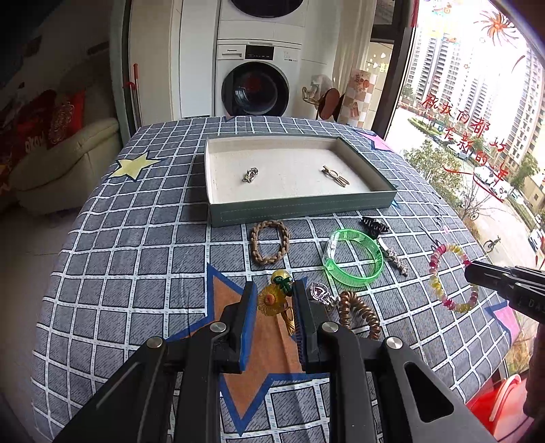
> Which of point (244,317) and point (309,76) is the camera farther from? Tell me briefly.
Looks like point (309,76).
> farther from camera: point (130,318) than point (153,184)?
No.
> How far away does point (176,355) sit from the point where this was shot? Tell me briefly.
Maybe 6.1 cm.
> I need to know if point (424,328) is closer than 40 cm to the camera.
Yes.
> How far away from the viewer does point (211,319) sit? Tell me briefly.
Estimated at 17.4 cm.
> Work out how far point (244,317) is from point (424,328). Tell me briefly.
It's about 22.5 cm.
